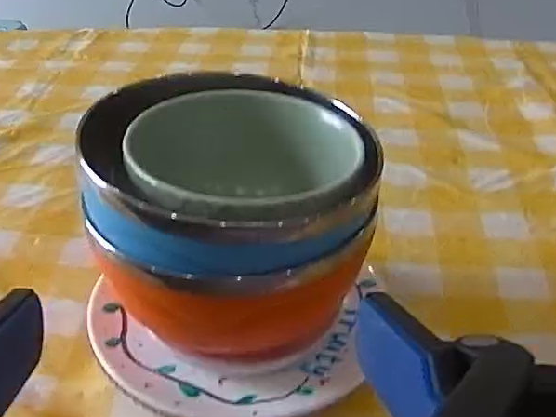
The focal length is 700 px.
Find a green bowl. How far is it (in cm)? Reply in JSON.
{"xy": [230, 154], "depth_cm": 30.7}
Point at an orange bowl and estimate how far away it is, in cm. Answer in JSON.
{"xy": [256, 327], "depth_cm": 26.0}
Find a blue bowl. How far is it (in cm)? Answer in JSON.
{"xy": [152, 248], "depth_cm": 24.6}
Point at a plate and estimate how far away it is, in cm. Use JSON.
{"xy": [189, 390], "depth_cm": 28.6}
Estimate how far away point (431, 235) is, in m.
0.399
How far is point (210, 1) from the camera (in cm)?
171.0
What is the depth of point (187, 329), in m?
0.263
